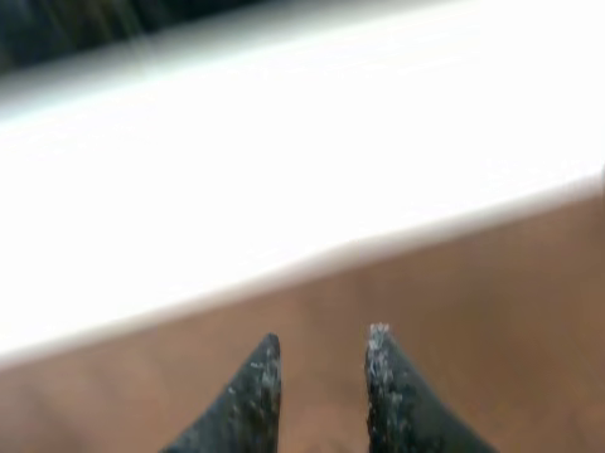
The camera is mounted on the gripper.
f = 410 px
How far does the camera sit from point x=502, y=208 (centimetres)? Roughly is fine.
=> 66 cm
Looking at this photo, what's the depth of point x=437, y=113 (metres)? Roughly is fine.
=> 0.53 m
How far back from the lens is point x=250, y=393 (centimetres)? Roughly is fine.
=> 7 cm
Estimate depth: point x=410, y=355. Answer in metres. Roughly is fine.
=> 0.59 m
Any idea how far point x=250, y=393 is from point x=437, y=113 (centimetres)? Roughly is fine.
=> 53 cm
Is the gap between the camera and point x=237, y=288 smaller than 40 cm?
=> no
